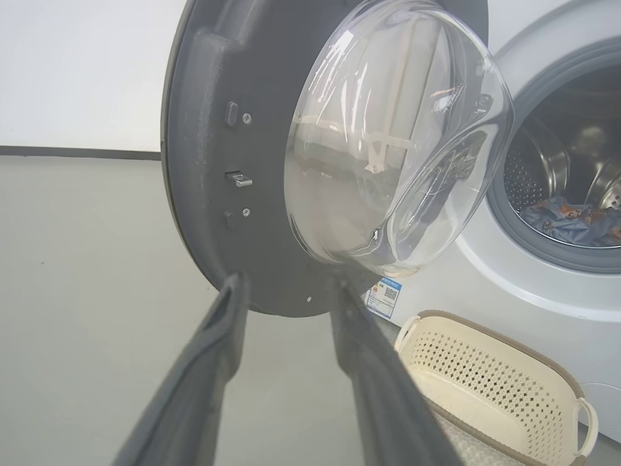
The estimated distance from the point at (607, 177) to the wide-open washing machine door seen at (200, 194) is eighty centimetres.
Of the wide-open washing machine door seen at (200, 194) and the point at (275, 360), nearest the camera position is the wide-open washing machine door seen at (200, 194).
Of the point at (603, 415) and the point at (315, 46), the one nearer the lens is the point at (315, 46).
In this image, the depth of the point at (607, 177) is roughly sixty-four centimetres.
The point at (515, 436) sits fifty-six centimetres from the camera.
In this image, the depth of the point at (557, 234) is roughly fifty-eight centimetres.
